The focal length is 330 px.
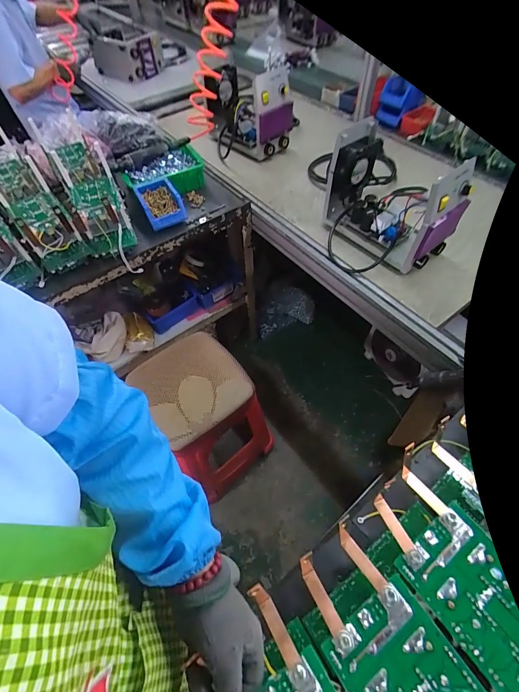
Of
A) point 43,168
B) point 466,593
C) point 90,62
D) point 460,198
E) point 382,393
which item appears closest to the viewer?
point 466,593

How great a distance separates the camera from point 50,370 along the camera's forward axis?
244 mm

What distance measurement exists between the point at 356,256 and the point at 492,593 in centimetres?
69.9

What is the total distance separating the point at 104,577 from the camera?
218 millimetres

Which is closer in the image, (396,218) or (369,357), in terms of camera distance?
(396,218)

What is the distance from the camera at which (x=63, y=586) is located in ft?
0.56

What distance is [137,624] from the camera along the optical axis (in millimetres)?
307

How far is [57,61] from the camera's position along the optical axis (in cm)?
147.7

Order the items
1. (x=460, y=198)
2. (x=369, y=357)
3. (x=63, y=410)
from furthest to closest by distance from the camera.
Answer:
(x=369, y=357) → (x=460, y=198) → (x=63, y=410)

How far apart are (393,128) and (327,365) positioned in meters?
0.94

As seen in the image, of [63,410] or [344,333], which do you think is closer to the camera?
[63,410]

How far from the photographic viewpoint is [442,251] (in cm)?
83.1

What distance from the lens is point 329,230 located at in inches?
36.22

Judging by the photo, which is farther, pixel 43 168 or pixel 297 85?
pixel 297 85

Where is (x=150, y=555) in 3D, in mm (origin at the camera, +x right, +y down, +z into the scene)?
(-103, 198, 307)

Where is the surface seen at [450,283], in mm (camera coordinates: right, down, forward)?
(471, -153, 800)

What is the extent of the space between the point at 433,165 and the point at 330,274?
648mm

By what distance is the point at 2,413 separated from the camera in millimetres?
155

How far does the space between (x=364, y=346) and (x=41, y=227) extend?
1.27 metres

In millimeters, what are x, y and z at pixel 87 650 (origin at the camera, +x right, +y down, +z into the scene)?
(-101, 178, 190)

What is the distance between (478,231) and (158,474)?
1.07 m

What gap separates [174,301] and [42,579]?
1.09 m

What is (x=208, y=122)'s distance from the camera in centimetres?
105.9
